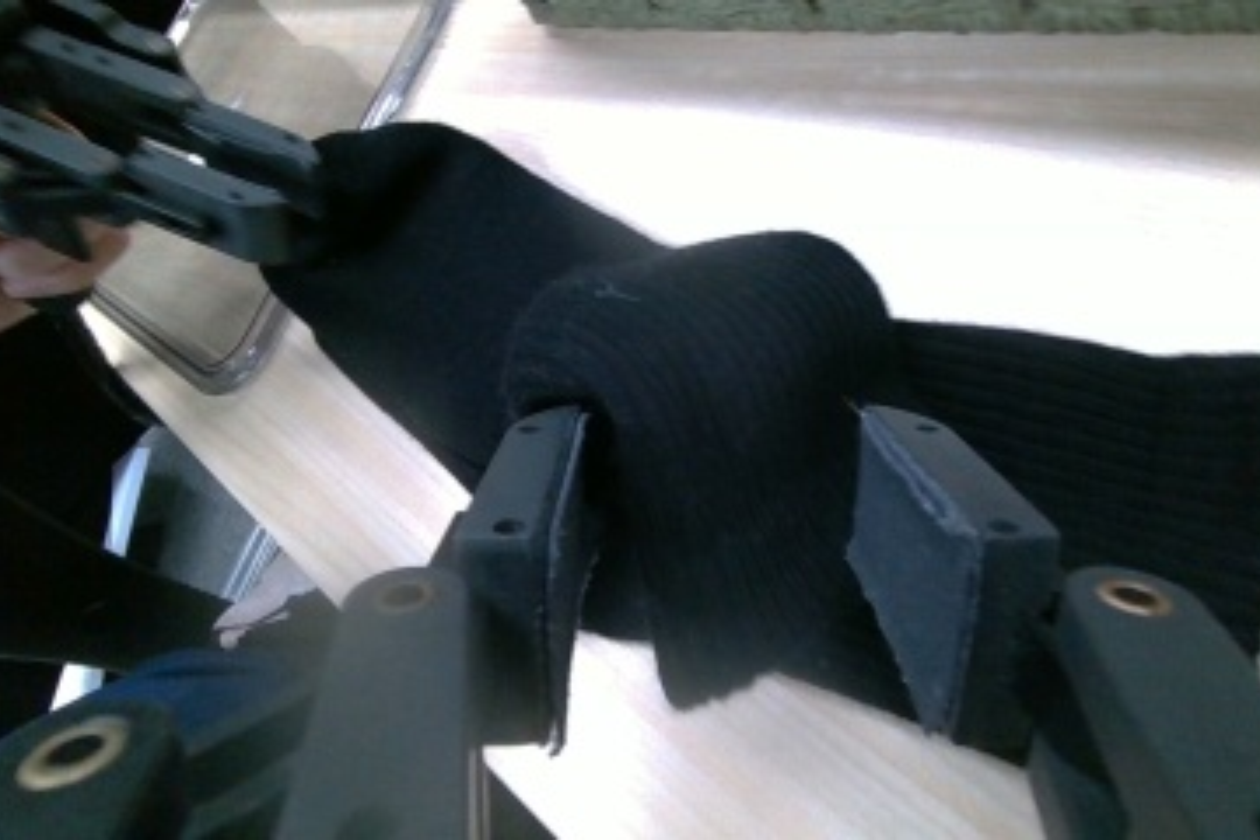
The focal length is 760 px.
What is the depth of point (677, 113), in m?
0.213
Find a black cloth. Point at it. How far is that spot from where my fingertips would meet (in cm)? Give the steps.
Where the fingertips would meet: pixel (713, 461), depth ≈ 11.2 cm
Black cloth: pixel (491, 306), depth ≈ 21.5 cm
Ahead = object depth − fingertip depth = 21.5 − 11.2 = 10.3 cm
Right of the fingertips ≈ -5.4 cm
Down from the fingertips ≈ -3.8 cm
Total distance = √(ahead² + right² + down²) = √(10.3² + (-5.4)² + (-3.8)²) = 12.2 cm
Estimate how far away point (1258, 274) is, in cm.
12.5
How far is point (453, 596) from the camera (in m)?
0.068
